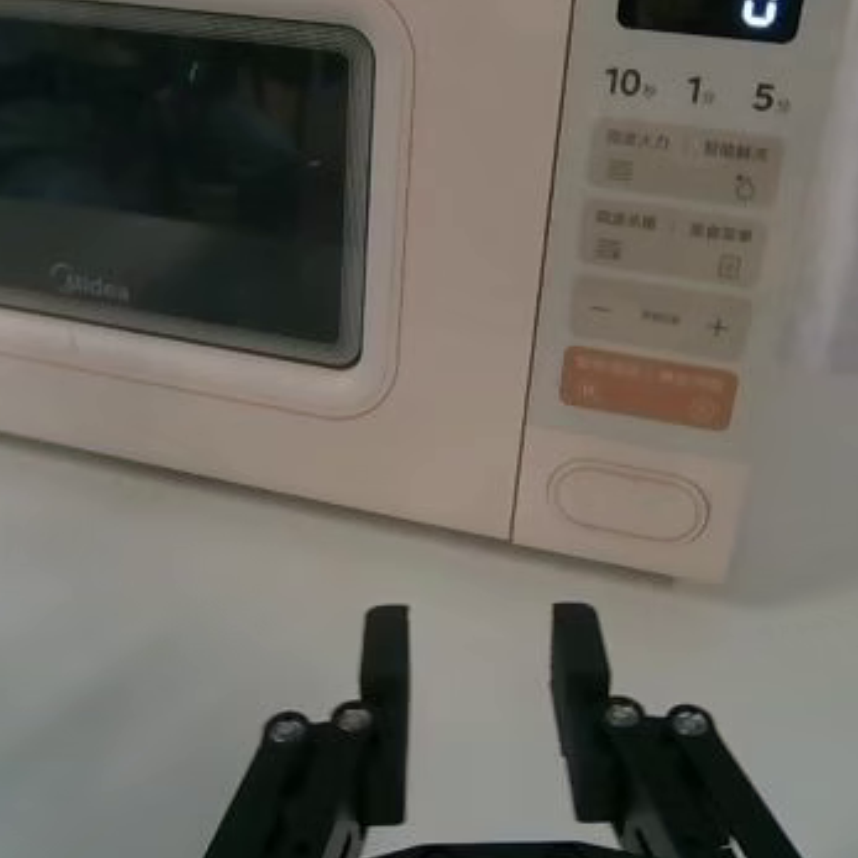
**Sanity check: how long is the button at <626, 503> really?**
5.6 centimetres

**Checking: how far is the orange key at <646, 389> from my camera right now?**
33.1 centimetres

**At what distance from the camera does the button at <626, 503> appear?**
34.9 centimetres

